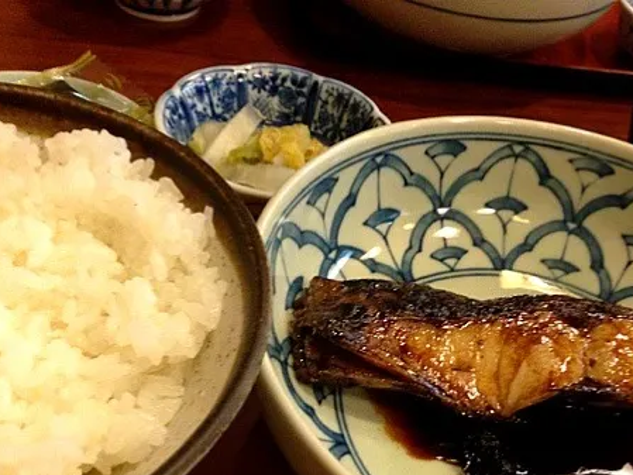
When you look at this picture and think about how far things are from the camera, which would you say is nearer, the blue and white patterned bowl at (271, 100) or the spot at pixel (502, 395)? the spot at pixel (502, 395)
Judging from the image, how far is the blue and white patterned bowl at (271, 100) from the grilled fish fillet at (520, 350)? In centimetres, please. around 16.6 centimetres
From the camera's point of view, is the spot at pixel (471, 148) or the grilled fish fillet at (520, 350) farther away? the spot at pixel (471, 148)
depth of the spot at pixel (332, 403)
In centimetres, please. around 37.6 centimetres
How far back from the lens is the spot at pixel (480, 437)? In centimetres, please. around 37.4 centimetres
